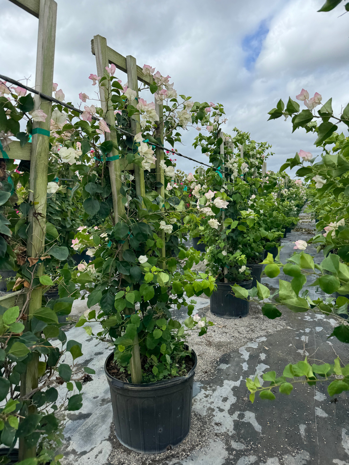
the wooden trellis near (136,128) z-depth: 1.49 m.
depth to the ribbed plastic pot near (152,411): 1.51 m.
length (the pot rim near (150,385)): 0.38 m.
